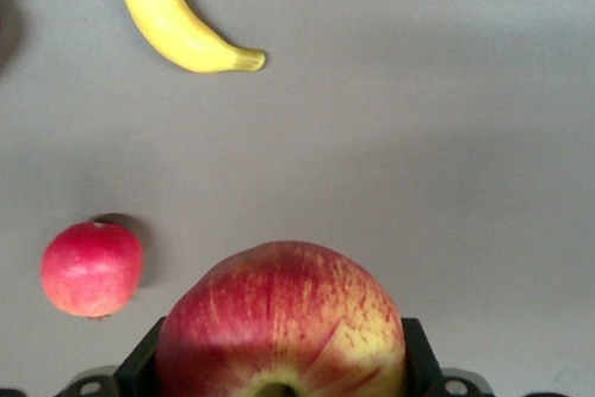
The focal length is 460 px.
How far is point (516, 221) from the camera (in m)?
0.434
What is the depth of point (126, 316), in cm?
45.1
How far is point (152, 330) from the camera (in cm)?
14.1
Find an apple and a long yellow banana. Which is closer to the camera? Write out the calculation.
Apple: pixel (280, 355), depth ~ 11.7 cm
Long yellow banana: pixel (174, 30), depth ~ 33.5 cm
Depths: 11.7 < 33.5
Answer: apple
